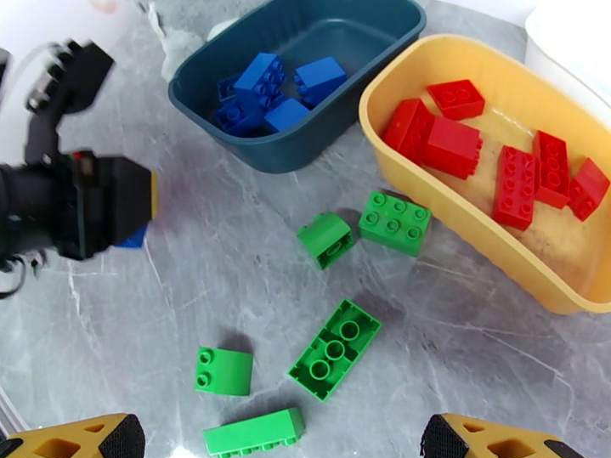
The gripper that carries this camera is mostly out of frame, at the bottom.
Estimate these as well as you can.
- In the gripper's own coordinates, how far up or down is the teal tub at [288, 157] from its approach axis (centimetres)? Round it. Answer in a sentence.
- In the end effector's frame, the vertical correction needed to align with the teal tub at [288, 157] is 3 cm up.
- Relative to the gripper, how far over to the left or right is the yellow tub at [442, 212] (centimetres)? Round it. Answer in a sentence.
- With respect to the gripper tips, the lateral displacement of the yellow tub at [442, 212] is 11 cm right.
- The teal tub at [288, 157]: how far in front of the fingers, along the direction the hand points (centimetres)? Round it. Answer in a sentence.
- Along where the gripper points, the separation between its tips and the teal tub at [288, 157] is 22 cm.
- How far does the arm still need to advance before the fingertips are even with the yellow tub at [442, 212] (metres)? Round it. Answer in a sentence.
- Counting only the direction the gripper points, the yellow tub at [442, 212] is ahead of the jaw tips by 0.16 m.
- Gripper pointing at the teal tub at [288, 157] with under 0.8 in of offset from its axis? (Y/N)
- N
